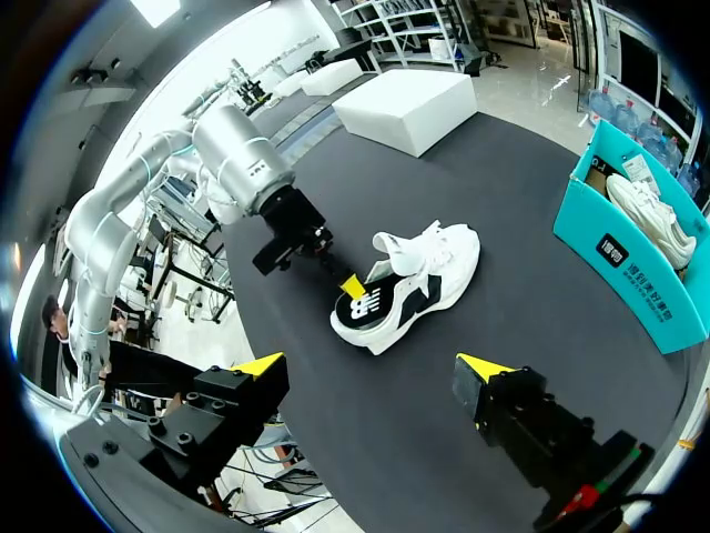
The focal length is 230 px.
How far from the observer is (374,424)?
35.4cm

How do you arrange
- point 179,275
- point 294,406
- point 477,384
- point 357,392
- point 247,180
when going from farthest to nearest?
point 179,275 > point 294,406 > point 357,392 > point 247,180 > point 477,384

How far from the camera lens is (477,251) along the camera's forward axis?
0.378m

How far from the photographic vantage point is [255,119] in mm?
1749

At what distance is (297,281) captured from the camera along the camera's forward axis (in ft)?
1.836

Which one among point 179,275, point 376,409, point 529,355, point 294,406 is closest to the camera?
point 529,355

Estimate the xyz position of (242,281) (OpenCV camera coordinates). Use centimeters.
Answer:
(-41.3, 2.6, 66.5)

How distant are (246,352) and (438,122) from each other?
6.271 feet

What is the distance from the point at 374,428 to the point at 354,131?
87.3 cm

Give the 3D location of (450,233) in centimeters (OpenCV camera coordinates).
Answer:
(13.6, -6.8, 38.0)

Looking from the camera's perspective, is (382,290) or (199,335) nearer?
(382,290)

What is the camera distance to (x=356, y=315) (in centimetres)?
37.0

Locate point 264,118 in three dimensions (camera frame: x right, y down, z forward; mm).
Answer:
(-951, -1378, 1577)

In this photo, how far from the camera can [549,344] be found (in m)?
0.290

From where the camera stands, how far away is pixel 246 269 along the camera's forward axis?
679 millimetres

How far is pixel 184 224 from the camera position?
167.0 centimetres

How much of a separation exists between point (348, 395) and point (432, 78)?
849 millimetres

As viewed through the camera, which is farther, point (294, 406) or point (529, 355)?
point (294, 406)

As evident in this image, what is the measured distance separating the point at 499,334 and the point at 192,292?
10.836ft

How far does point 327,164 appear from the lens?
0.730m

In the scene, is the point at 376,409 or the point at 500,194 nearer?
the point at 376,409

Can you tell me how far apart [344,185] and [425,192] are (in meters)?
0.248

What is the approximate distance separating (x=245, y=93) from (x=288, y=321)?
13.057 ft
